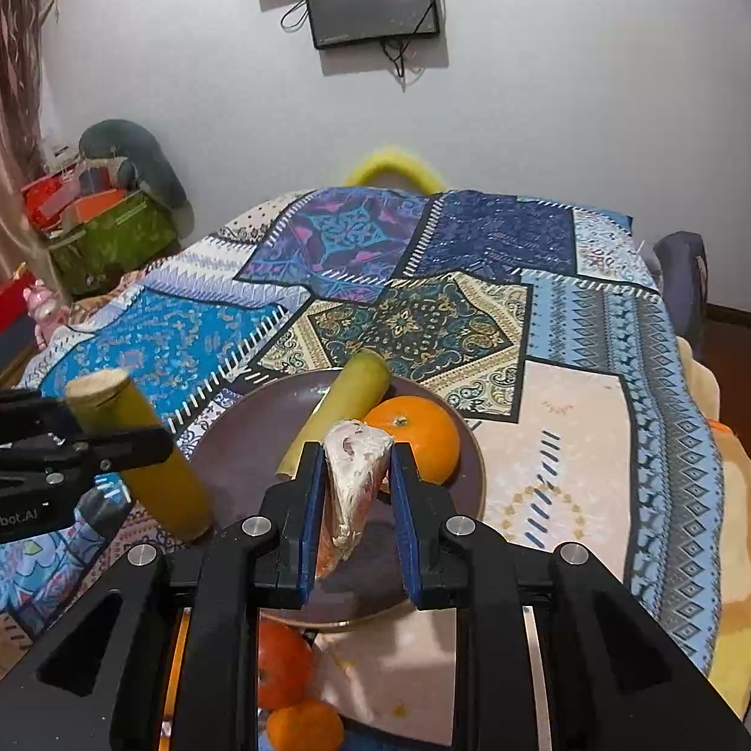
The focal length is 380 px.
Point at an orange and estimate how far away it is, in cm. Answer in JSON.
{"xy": [415, 421], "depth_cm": 21.0}
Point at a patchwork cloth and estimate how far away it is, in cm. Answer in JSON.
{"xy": [526, 311], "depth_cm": 34.1}
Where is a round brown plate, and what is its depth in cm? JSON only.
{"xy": [236, 459], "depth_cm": 25.2}
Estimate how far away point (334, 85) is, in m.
0.99
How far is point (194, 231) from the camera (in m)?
1.53
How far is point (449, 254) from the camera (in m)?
0.43
